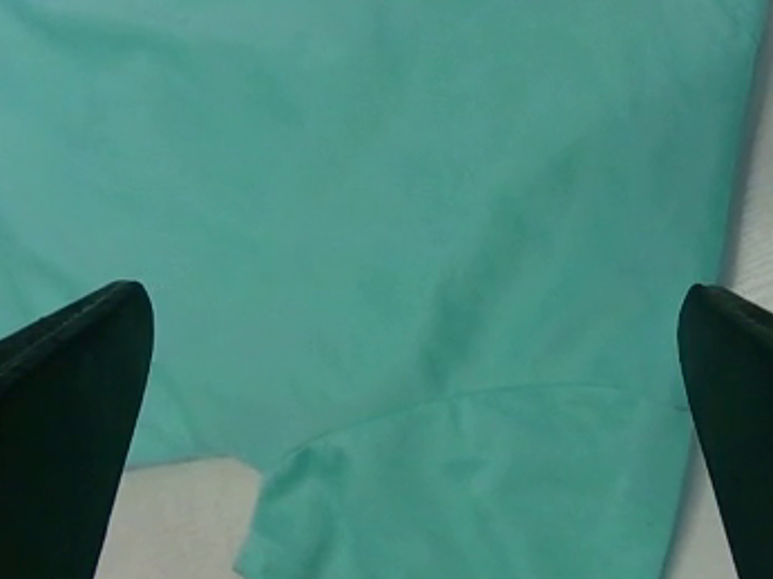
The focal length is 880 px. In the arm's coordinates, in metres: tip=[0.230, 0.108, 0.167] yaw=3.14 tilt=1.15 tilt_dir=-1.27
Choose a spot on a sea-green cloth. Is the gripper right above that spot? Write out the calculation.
Sea-green cloth: at (338, 21)
Going straight down, the gripper lands at: (693, 320)
Error right in the picture: about -0.147 m
Error up in the picture: about 0.134 m
Picture right, in the arm's axes = (cos(yaw), sin(yaw)) = (cos(3.14), sin(3.14)) = (-1.000, 0.002)
Picture up, in the arm's axes = (-sin(yaw), cos(yaw)) = (-0.002, -1.000)
Move = error right * picture right + error up * picture up = -0.147 * (-1.000, 0.002) + 0.134 * (-0.002, -1.000) = (0.147, -0.134) m
Goal = tip + move = (0.230, 0.108) + (0.147, -0.134) = (0.377, -0.026) m
Distance to move = sqrt(0.147^2 + (-0.134)^2) = 0.199 m
Lined up (within 0.02 m)? 0.199 >= 0.02, so no
